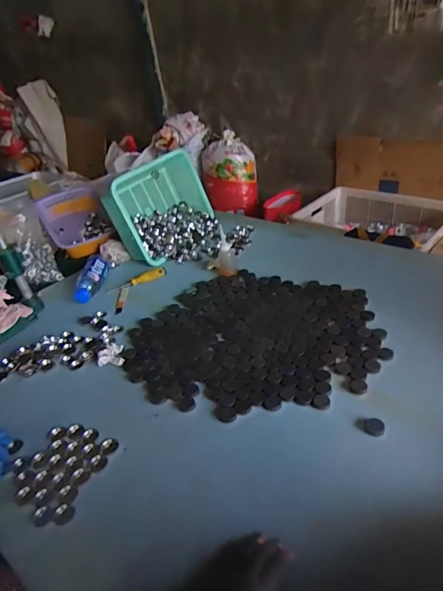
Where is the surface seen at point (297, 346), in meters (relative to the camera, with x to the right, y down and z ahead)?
(0.175, 0.118, 0.886)

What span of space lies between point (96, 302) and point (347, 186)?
181.0 centimetres

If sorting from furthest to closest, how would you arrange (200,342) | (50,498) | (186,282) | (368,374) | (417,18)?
(417,18), (186,282), (200,342), (368,374), (50,498)

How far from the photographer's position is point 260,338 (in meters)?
0.927

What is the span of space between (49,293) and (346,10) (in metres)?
1.927

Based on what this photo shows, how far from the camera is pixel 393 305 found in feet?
3.182

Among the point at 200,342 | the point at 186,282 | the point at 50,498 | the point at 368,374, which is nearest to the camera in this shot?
the point at 50,498

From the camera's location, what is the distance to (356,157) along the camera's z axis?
7.613ft

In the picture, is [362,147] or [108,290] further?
[362,147]

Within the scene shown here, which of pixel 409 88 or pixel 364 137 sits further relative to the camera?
pixel 364 137

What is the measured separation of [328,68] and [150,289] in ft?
5.704

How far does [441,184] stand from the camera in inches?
82.61

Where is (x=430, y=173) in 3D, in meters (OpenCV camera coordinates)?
(1.126, -0.652, 2.114)

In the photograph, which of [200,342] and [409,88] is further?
[409,88]

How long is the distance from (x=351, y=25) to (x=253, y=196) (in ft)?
3.612

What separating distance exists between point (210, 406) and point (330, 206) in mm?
1974

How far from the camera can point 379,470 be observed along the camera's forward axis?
0.620m

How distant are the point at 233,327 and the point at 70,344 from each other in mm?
429

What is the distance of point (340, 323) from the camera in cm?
93.6

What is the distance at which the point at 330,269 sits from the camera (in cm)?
116.7

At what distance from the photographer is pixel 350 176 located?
94.02 inches

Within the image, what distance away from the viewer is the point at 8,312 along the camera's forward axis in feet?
3.779

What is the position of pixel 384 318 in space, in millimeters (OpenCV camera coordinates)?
(395, 56, 932)
